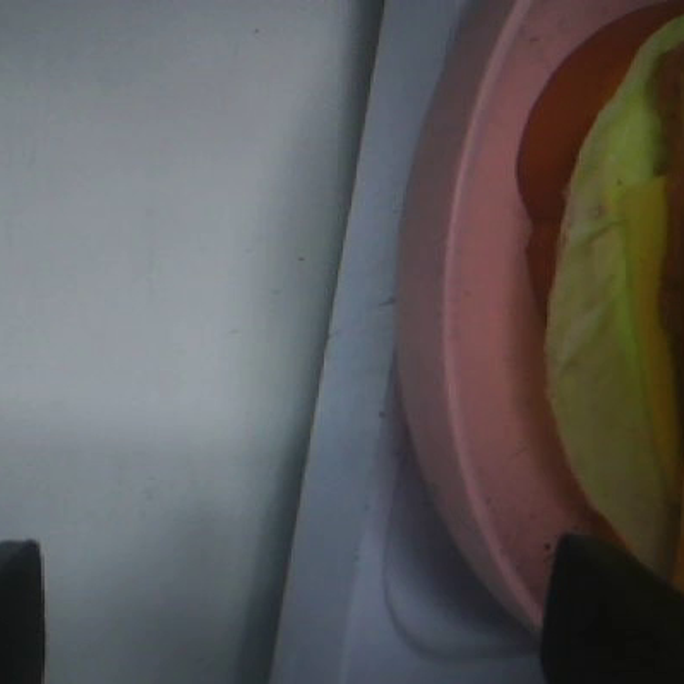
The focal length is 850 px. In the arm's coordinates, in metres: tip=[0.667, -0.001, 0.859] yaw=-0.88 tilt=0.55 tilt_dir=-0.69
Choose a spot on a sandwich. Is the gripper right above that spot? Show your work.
Sandwich: pixel (672, 311)
Where the gripper would land: (56, 405)
Offset right in the picture ≈ 0.126 m
Offset up in the picture ≈ 0.025 m
Picture right, in the arm's axes = (cos(yaw), sin(yaw)) = (cos(-0.88), sin(-0.88)) = (0.637, -0.771)
Picture up, in the arm's axes = (-sin(yaw), cos(yaw)) = (0.771, 0.637)
Move = offset right × picture right + offset up × picture up = 0.126 × (0.637, -0.771) + 0.025 × (0.771, 0.637) = (0.100, -0.081) m
New position = tip + move = (0.667, -0.001) + (0.100, -0.081) = (0.767, -0.082) m
Distance to move = √(0.100² + (-0.081)²) = 0.129 m
Lined up (within 0.02 m)? 0.129 ≥ 0.02, so no
